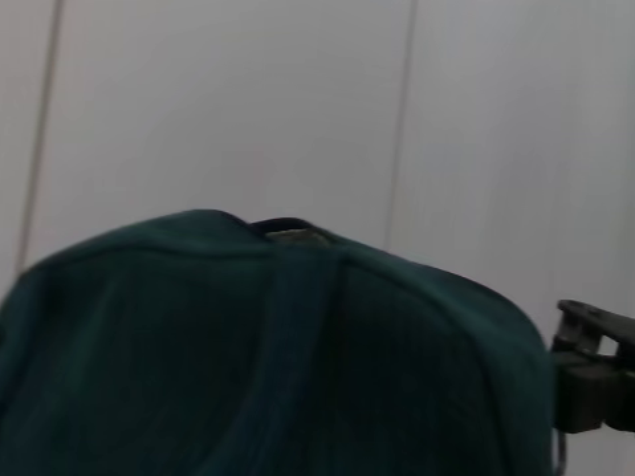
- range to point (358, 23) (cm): 72.6
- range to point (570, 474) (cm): 117.4
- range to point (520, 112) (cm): 97.6
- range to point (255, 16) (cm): 62.8
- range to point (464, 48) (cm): 86.6
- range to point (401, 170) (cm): 79.6
